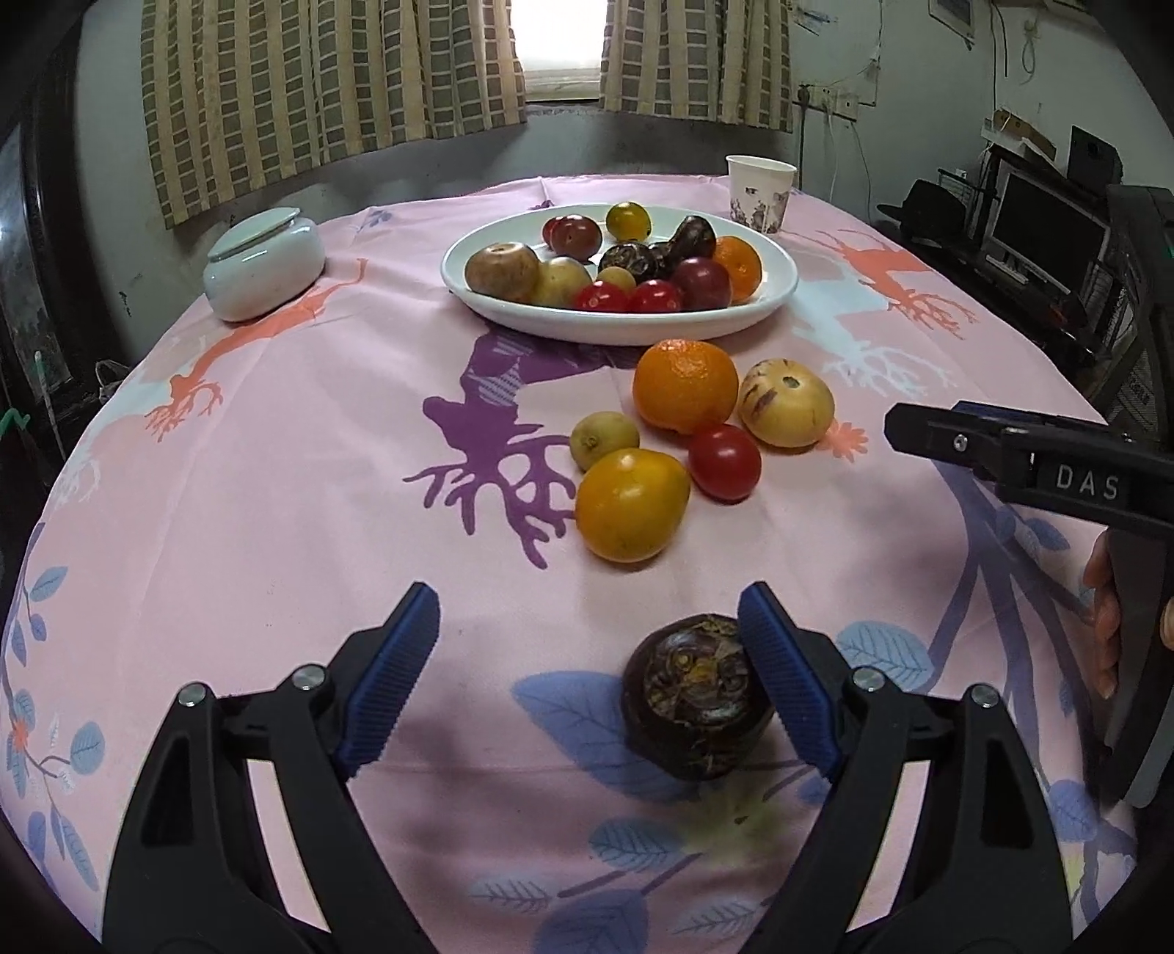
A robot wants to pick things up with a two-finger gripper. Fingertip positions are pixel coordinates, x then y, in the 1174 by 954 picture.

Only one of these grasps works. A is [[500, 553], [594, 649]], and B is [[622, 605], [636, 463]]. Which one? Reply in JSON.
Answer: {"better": "B", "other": "misses"}

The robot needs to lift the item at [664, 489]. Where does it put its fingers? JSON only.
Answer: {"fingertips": [[549, 517], [714, 534]]}

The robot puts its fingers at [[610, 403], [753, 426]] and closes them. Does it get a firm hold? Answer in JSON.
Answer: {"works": true}

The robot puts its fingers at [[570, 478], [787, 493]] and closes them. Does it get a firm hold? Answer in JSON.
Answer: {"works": false, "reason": "blocked"}

